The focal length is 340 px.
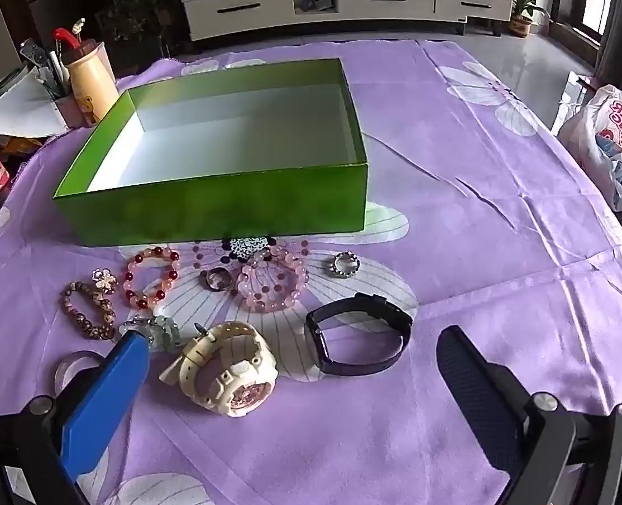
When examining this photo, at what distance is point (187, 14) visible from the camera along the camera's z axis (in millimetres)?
1448

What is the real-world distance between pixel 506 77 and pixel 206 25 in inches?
64.84

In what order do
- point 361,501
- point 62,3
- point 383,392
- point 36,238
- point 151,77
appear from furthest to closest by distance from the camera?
point 62,3 → point 151,77 → point 36,238 → point 383,392 → point 361,501

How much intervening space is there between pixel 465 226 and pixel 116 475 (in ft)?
1.135

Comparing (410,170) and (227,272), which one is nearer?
(227,272)

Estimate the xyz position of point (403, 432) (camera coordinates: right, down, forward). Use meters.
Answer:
(0.060, 0.115, 0.193)

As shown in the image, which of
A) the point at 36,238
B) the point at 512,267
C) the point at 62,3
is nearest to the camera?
the point at 512,267

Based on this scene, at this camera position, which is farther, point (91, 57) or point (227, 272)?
point (91, 57)

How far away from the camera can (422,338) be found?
0.760 ft

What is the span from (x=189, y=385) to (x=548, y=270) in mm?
301

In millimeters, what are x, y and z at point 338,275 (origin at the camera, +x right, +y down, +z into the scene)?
(21, 18, 268)

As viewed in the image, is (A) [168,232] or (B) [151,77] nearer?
(A) [168,232]

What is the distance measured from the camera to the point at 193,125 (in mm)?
410

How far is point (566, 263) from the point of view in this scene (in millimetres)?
253

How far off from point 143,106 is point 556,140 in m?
0.554

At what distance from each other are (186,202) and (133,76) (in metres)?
0.492

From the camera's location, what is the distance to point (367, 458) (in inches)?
7.26

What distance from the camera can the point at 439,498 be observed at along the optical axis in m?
0.162

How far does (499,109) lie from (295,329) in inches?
16.11

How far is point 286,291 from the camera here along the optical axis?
26.4 centimetres

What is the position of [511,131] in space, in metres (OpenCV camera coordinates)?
(0.263, -0.152, 0.372)

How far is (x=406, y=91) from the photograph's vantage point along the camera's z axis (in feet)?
1.427

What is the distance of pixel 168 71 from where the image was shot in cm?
54.4
